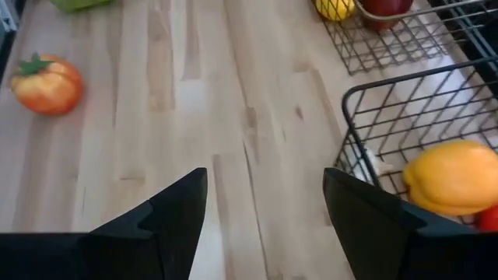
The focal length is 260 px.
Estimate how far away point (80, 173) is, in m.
0.33
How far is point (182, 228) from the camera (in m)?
0.07
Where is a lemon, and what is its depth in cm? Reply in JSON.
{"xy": [334, 14], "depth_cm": 40.3}
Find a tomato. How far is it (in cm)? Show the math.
Position in the image: (47, 81)
Edges: (34, 111), (60, 58)
Size in the image = √((60 - 34)² + (111 - 58)²) = 59 px
Actual size ≈ 8.0 cm
Distance = focal length · actual size / size in the image = 260 · 8.0 / 59 = 35.3 cm
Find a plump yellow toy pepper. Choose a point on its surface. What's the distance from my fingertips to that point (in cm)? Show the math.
Where the fingertips would meet: pixel (273, 181), depth ≈ 10.9 cm
Plump yellow toy pepper: pixel (450, 176), depth ≈ 24.5 cm
Forward = object depth - fingertip depth = 24.5 - 10.9 = 13.6 cm
Right of the fingertips ≈ 18.6 cm
Down from the fingertips ≈ 1.8 cm
Distance = √(forward² + right² + down²) = √(13.6² + 18.6² + 1.8²) = 23.1 cm
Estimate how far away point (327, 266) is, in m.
0.28
